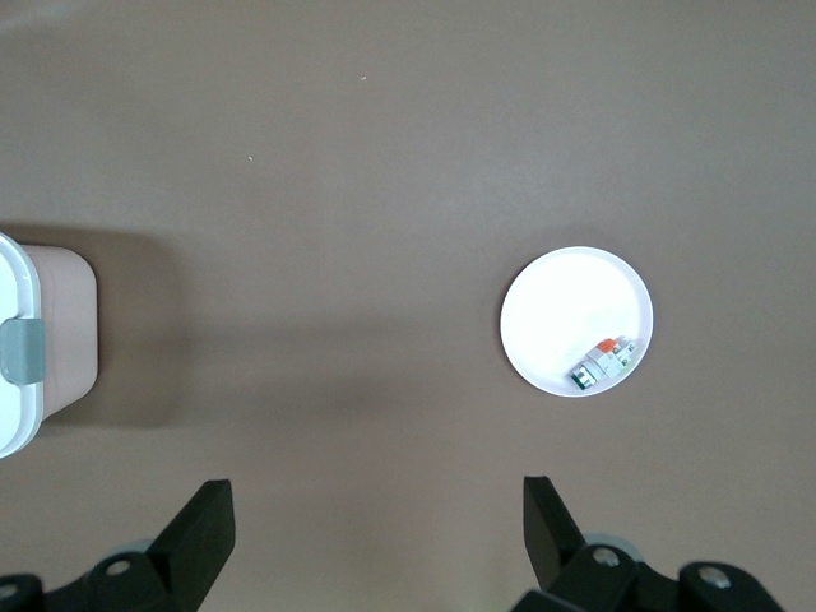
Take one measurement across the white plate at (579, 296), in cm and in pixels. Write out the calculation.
Real size ≈ 18.6 cm
Opposite edges: (523, 376), (631, 268)
Apparent size = √((631 − 523)² + (376 − 268)²) = 153 px
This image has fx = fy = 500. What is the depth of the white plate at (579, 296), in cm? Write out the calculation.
Depth = focal length × real size ÷ apparent size = 500 × 18.6 ÷ 153 = 60.8 cm
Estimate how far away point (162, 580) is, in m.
0.109
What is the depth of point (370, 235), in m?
0.609
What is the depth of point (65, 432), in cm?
65.2
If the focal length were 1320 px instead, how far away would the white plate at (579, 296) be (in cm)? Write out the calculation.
Depth = focal length × real size ÷ apparent size = 1320 × 18.6 ÷ 153 = 160.5 cm
